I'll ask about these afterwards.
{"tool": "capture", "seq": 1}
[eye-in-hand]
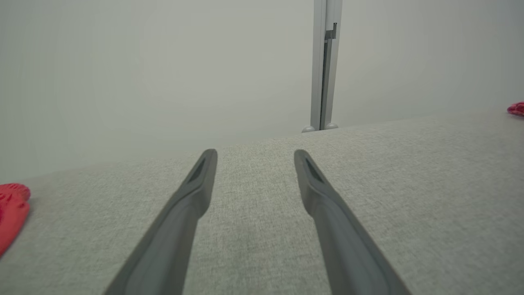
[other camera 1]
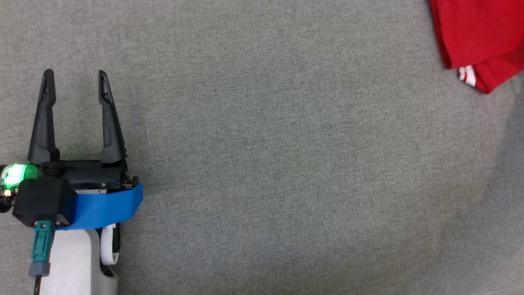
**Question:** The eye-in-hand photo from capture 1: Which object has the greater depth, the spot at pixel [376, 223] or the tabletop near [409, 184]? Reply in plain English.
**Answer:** The tabletop near [409, 184] sits farther back.

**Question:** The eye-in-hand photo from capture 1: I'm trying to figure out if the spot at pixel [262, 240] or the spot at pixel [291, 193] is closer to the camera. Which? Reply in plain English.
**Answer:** Going with the spot at pixel [262, 240].

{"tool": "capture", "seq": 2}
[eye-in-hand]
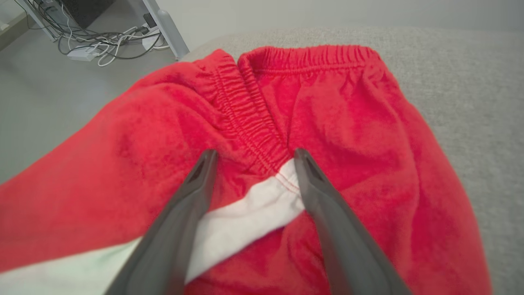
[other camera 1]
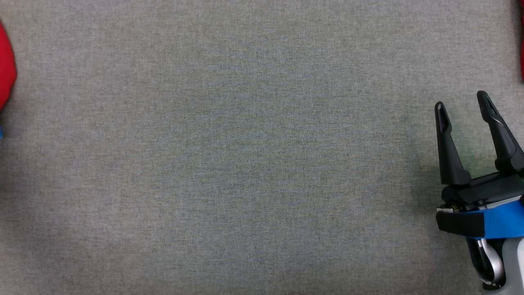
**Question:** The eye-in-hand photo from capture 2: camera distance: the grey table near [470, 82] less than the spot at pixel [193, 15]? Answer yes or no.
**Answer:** Yes

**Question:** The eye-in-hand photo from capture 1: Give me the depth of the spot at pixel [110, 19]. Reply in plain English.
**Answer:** Maybe 407 millimetres.

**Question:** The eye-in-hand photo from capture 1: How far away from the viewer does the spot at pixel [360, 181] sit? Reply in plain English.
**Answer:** 168 millimetres.

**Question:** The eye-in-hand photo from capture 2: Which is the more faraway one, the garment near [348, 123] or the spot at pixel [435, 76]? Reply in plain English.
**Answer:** That would be the spot at pixel [435, 76].

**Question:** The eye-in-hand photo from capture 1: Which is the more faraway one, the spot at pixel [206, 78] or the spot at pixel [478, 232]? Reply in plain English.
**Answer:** The spot at pixel [206, 78] is farther.

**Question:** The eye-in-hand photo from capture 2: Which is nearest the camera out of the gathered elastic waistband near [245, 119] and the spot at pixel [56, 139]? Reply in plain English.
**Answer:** The gathered elastic waistband near [245, 119].

